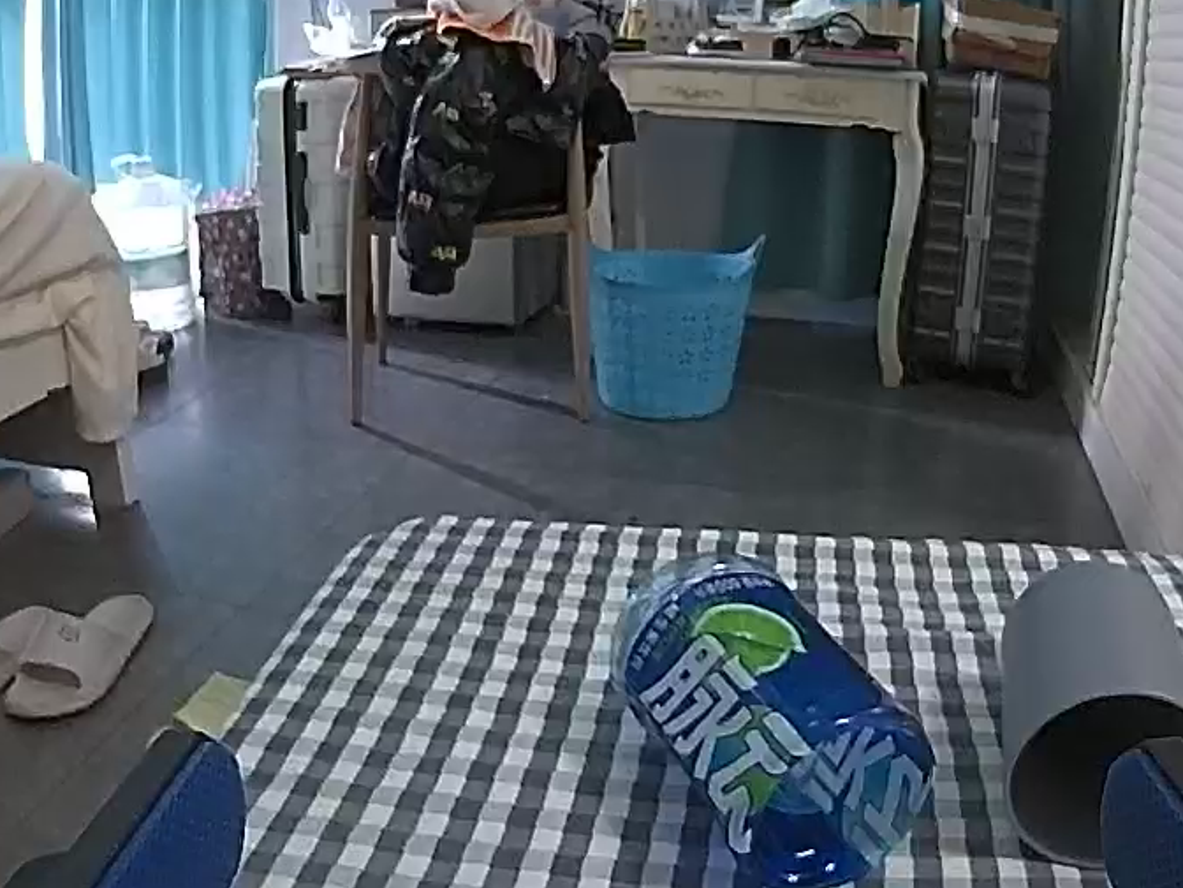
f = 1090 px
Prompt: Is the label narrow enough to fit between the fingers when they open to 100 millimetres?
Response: Yes.

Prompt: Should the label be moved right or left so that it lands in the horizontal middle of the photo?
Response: Left.

